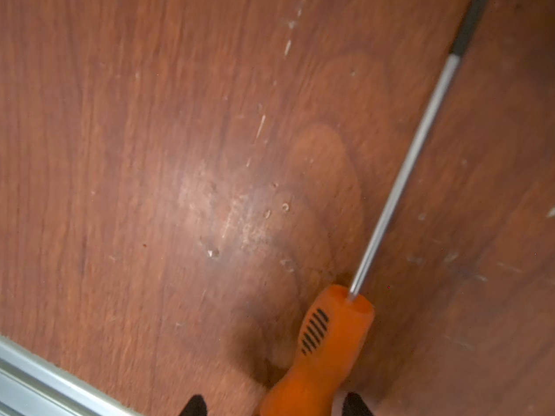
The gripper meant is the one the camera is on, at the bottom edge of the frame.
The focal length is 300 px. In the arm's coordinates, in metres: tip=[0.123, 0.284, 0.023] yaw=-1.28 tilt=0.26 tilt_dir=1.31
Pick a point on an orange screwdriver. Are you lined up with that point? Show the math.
Orange screwdriver: pixel (307, 373)
Spot straight below the gripper: (272, 412)
Gap right in the image ≈ 0.011 m
Gap up in the image ≈ 0.015 m
Image right, in the arm's axes = (cos(yaw), sin(yaw)) = (cos(-1.28), sin(-1.28)) = (0.287, -0.958)
Image up, in the arm's axes = (-sin(yaw), cos(yaw)) = (0.958, 0.287)
Move = gap right · image right + gap up · image up = 0.011 · (0.287, -0.958) + 0.015 · (0.958, 0.287) = (0.018, -0.006) m
New position = tip + move = (0.123, 0.284) + (0.018, -0.006) = (0.141, 0.278) m
Distance to move = √(0.018² + (-0.006)²) = 0.019 m
Lined up (within 0.02 m)? 0.019 < 0.02, so yes
